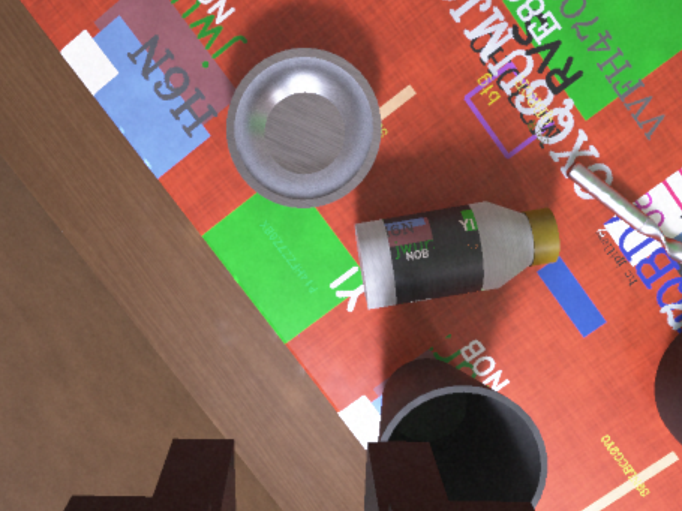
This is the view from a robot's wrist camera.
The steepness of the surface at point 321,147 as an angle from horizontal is 0 degrees.
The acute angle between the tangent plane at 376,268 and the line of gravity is 89 degrees.
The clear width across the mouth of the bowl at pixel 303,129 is 74 millimetres.
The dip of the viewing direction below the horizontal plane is 86 degrees.
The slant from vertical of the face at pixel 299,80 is 51 degrees.
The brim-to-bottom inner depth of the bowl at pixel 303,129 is 19 millimetres.
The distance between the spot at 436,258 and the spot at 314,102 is 114 millimetres.
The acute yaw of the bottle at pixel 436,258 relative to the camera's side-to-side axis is 9 degrees.
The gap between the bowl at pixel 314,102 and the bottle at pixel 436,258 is 16 millimetres.
